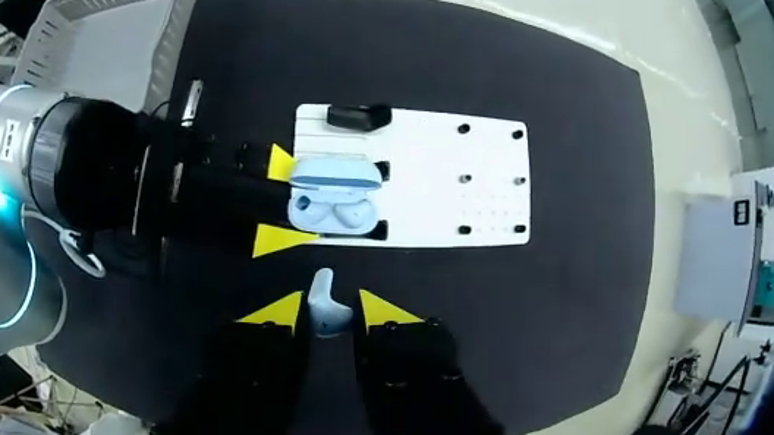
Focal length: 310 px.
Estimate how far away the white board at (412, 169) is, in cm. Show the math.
Physical span ≈ 15.6 cm
Edge pixels: (410, 246), (415, 112)
Span in pixels = sqrt((415 - 410)^2 + (246 - 112)^2) = 134 px
Depth = focal length * physical span / span in pixels = 310 * 15.6 / 134 = 36.1 cm
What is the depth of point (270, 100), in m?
0.35
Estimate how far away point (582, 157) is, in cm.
36.7
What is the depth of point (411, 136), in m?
0.35
